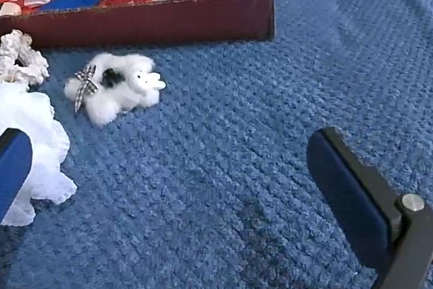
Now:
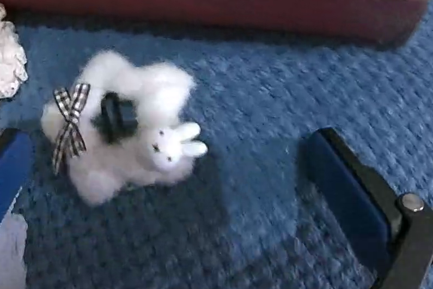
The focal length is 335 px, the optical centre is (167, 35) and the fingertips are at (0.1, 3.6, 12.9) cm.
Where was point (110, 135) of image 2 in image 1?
[110, 84]
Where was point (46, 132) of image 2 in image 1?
[68, 95]
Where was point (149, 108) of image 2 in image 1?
[131, 70]
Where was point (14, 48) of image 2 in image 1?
[41, 58]
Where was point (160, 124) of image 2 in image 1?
[139, 74]
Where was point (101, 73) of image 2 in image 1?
[101, 61]
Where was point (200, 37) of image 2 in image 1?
[154, 47]
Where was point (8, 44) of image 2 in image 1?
[36, 56]
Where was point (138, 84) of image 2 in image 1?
[123, 62]
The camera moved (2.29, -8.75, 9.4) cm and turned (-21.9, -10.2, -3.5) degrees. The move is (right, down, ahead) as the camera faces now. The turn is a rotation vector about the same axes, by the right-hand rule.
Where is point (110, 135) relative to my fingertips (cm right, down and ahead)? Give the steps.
Same point in image 1: (110, 84)
Lens distortion: small
With the camera's turn undone = (110, 84) rotated by (21.9, 10.2, 3.5) degrees = (171, -48)
Shift in y = -48 - 135 = -183 px
Pixels from centre = -48 - 35 = -83 px
Depth = (focal length * move down - pixels from centre * move ahead) / shift = (335 * (-8.75) - (-83) * 9.4) / (-183) = (-2931.25 - (-780.2)) / (-183) = -2151.05 / (-183) = 11.8 cm
Right of the camera ≈ -2.1 cm
Down from the camera ≈ 3.6 cm
Offset = (right, down, depth) - fingertips = (-2.1, 3.6, 11.8) - (0.1, 3.6, 12.9) = (-2.2, 0.0, -1.1) cm
Between the fingers? maybe
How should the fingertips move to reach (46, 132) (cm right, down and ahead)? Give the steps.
Same point in image 1: (68, 95)
Lens distortion: significant, but it mostly cancels in the depth
With the camera's turn undone = (68, 95) rotated by (21.9, 10.2, 3.5) degrees = (131, -39)
Shift in y = -39 - 132 = -171 px
Pixels from centre = -39 - 35 = -74 px
Depth = (focal length * move down - pixels from centre * move ahead) / shift = (335 * (-8.75) - (-74) * 9.4) / (-171) = (-2931.25 - (-695.6)) / (-171) = -2235.65 / (-171) = 13.1 cm
Right of the camera ≈ -5.1 cm
Down from the camera ≈ 4.1 cm
Offset = (right, down, depth) - fingertips = (-5.1, 4.1, 13.1) - (0.1, 3.6, 12.9) = (-5.2, 0.5, 0.2) cm
Between the fingers? no
